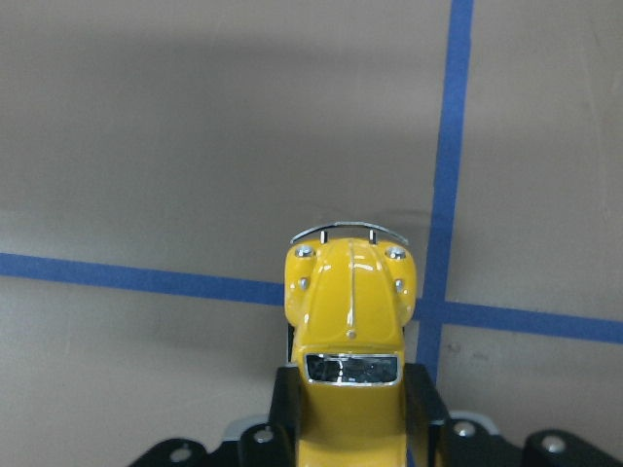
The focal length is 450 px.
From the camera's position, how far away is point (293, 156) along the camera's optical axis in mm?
206

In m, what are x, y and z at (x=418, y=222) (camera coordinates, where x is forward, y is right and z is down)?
(0.204, 0.046, -0.005)

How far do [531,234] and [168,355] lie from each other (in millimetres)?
172

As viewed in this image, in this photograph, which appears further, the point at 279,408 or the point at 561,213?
the point at 561,213

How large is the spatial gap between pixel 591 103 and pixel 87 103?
23.3 centimetres

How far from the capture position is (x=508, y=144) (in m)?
0.206

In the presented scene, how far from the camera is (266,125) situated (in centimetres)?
20.7

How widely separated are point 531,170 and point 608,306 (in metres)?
0.070

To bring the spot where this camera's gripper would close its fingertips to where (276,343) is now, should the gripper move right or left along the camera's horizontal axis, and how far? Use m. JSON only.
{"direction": "left", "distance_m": 0.029}

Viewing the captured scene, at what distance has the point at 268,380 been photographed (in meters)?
0.200

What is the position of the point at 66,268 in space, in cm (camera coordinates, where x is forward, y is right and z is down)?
(20.2, -11.2, 1.6)

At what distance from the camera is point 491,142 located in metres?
0.206

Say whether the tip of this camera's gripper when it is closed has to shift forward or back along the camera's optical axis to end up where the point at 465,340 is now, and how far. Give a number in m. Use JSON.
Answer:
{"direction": "forward", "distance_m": 0.040}

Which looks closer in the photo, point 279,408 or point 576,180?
point 279,408

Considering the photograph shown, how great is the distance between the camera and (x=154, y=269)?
7.96 inches

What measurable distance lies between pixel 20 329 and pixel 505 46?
10.09 inches

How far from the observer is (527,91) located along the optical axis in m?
0.208

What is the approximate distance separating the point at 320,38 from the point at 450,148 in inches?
3.10

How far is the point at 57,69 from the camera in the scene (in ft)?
0.684

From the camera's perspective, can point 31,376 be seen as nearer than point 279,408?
No

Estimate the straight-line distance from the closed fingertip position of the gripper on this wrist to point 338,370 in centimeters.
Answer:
2.2

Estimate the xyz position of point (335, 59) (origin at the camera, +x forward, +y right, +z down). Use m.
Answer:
(0.209, 0.009, -0.080)

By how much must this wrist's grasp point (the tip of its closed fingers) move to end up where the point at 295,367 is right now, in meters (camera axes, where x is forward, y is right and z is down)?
(-0.012, -0.019, -0.014)

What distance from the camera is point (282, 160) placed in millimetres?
206

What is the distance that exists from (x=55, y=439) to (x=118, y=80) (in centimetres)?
16.4
